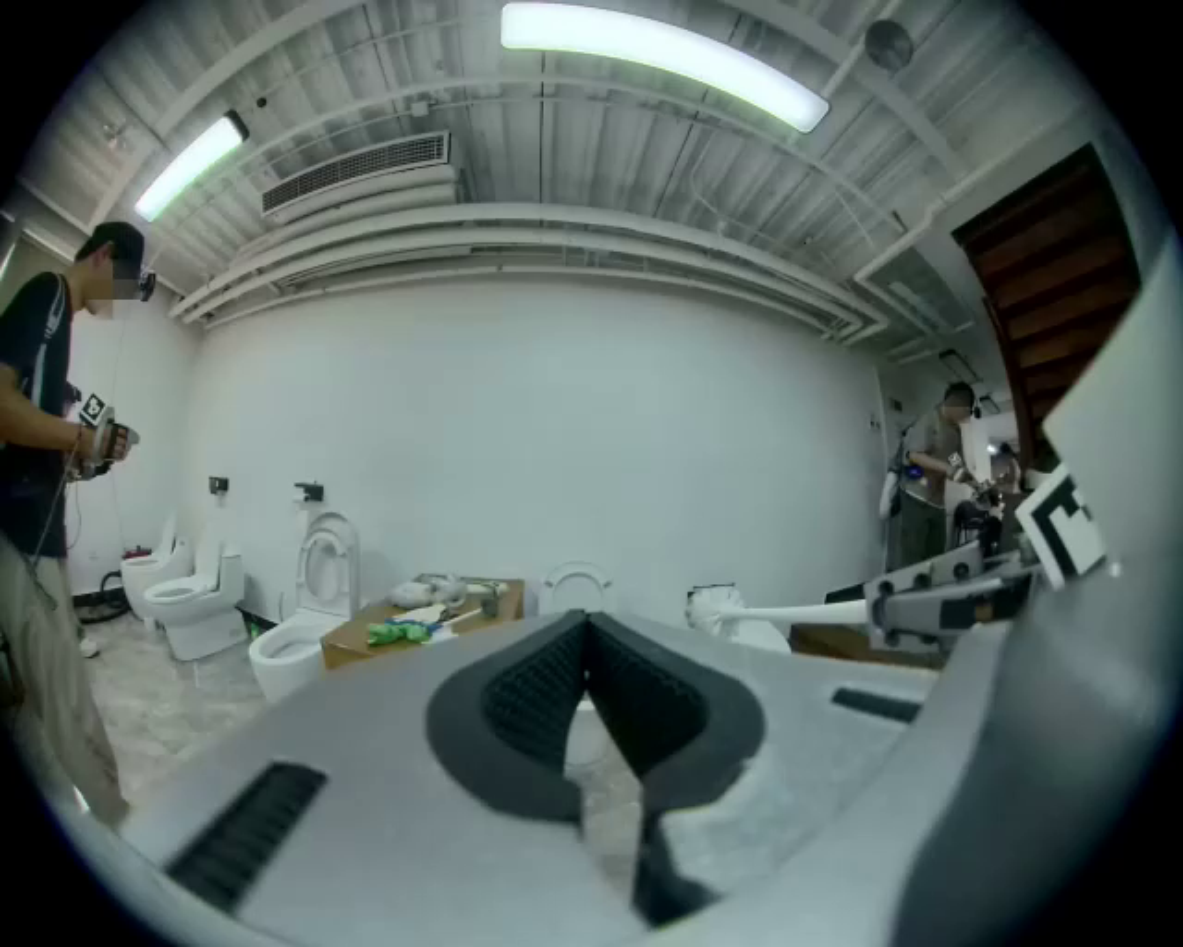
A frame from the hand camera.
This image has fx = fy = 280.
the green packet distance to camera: 28.0 in
